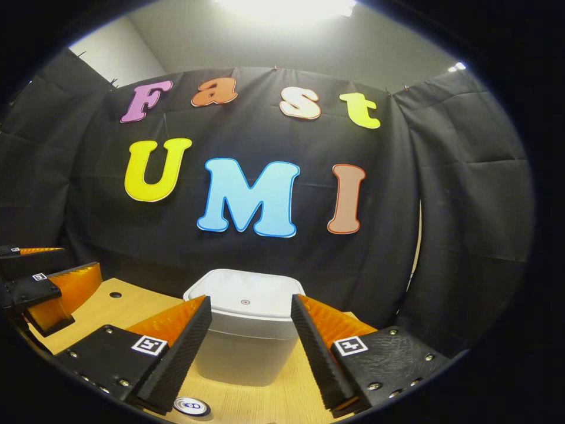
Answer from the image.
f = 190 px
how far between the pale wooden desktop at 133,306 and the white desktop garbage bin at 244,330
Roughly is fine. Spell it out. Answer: Twenty-two inches
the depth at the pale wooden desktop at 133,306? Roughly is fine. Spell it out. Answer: Seventeen inches
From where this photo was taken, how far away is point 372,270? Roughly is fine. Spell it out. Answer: Twenty-eight inches
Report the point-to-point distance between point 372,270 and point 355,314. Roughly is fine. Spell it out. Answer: Ten inches
